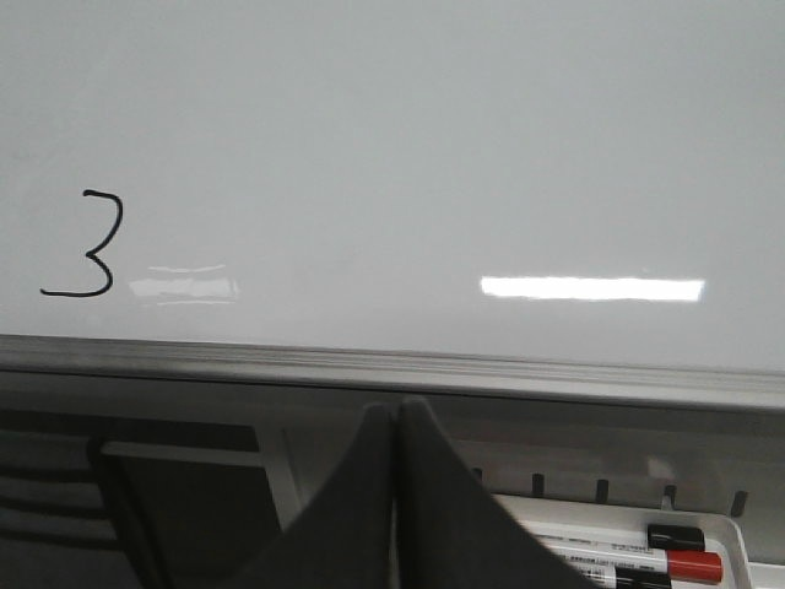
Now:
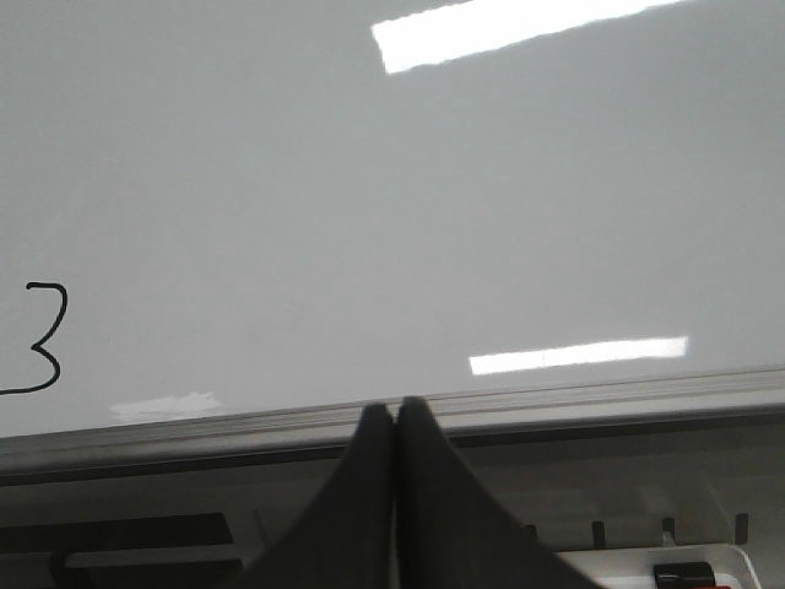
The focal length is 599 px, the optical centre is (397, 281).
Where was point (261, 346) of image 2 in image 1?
[307, 284]
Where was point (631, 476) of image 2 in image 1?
[642, 446]
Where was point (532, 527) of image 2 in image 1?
[540, 476]
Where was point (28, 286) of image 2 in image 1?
[85, 193]
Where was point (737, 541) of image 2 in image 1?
[732, 514]
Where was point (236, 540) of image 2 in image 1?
[262, 450]
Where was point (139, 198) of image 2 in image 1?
[197, 119]
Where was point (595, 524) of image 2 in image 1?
[600, 482]
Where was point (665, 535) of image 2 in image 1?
[664, 499]
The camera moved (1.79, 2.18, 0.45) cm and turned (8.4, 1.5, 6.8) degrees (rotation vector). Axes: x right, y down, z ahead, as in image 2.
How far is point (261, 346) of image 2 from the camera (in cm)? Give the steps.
Same point in image 1: (307, 284)
Lens distortion: small
With the camera's turn undone = (307, 284) rotated by (-8.4, -1.5, -6.8) degrees = (296, 384)
Shift in y = 384 − 346 = 38 px
Pixels from centre = 384 − 281 = 103 px
Depth = (focal length × move down − pixels from centre × move ahead) ÷ shift = (599 × 2.18 − 103 × 0.45) ÷ 38 = (1305.82 − 46.35) ÷ 38 = 1259.47 ÷ 38 = 33.1 cm
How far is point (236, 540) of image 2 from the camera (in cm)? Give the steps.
Same point in image 1: (262, 450)
Lens distortion: small
With the camera's turn undone = (262, 450) rotated by (-8.4, -1.5, -6.8) degrees = (265, 568)
Shift in x = 265 − 236 = 29 px
Pixels from centre = 265 − 397 = -132 px
Depth = (focal length × move right − pixels from centre × move ahead) ÷ shift = (599 × 1.79 − (-132) × 0.45) ÷ 29 = (1072.21 − (-59.4)) ÷ 29 = 1131.61 ÷ 29 = 39.0 cm
